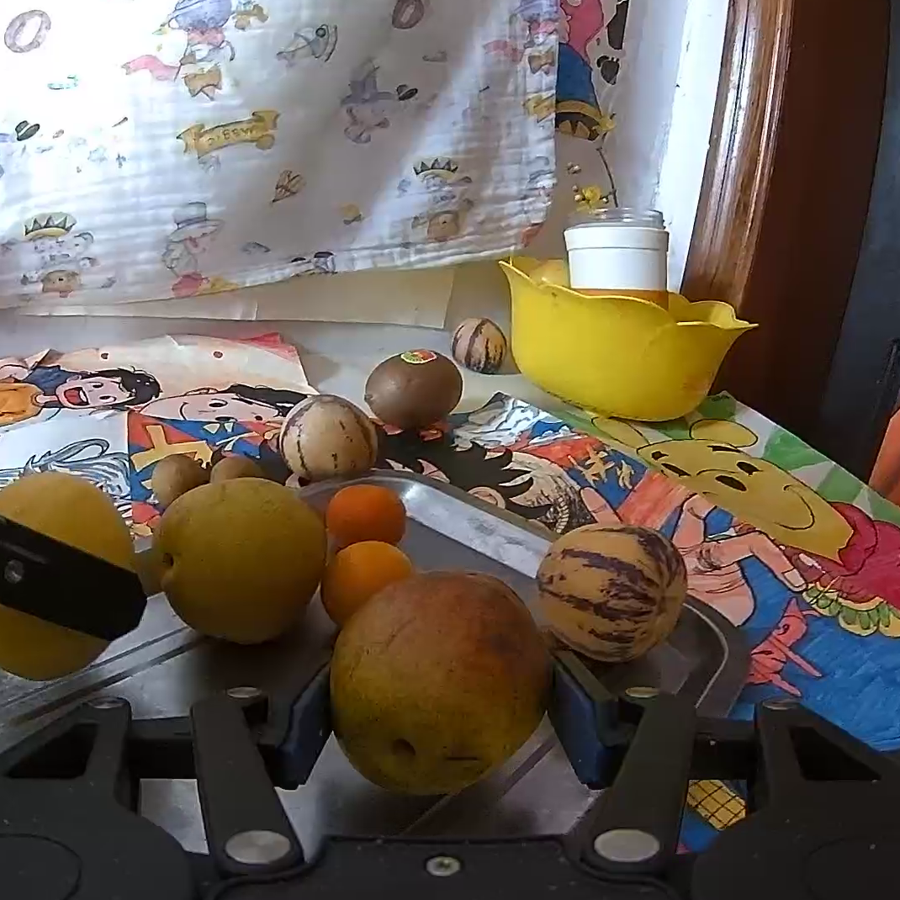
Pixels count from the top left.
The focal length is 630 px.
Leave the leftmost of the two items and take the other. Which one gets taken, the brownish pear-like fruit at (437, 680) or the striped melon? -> the striped melon
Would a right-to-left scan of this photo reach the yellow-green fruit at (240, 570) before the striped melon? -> no
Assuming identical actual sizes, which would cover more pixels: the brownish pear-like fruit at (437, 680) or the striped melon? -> the brownish pear-like fruit
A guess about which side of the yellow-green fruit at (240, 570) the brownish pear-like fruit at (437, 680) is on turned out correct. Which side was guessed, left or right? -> right
